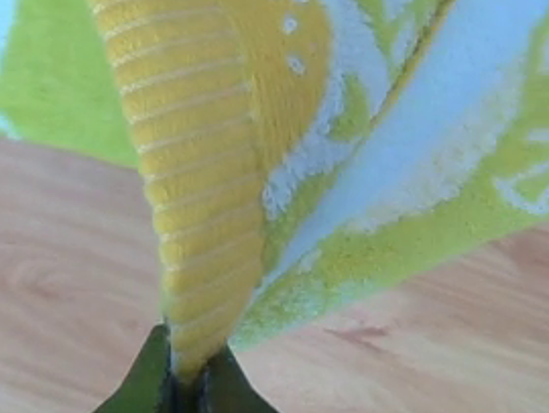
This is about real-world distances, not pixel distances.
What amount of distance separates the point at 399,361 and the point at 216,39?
0.782 feet

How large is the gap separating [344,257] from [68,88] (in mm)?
161

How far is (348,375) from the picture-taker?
1.118 ft

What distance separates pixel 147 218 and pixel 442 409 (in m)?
0.152

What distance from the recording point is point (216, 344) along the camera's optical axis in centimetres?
12.4

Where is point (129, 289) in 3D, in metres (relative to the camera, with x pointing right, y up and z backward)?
(-0.062, -0.035, -0.328)

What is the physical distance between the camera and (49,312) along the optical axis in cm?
33.4

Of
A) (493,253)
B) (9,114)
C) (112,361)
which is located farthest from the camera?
(112,361)

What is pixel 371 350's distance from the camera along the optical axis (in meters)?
0.335

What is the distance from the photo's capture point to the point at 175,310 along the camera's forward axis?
0.390ft

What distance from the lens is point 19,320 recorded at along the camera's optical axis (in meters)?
0.336

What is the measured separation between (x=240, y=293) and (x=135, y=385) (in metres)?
0.025

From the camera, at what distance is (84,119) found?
28.8 centimetres

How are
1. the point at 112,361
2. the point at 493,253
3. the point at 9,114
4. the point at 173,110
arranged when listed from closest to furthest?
1. the point at 173,110
2. the point at 9,114
3. the point at 493,253
4. the point at 112,361

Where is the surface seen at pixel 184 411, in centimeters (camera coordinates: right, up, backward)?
(-1.1, -2.6, -9.8)

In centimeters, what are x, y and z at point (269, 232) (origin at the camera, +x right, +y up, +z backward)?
(-0.1, -0.5, -13.3)

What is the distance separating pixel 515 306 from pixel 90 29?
0.644ft

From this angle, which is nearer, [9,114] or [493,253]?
[9,114]

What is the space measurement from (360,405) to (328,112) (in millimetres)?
229

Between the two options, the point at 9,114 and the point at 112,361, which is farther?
the point at 112,361

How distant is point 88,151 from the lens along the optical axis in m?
0.295

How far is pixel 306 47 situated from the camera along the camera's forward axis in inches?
5.62
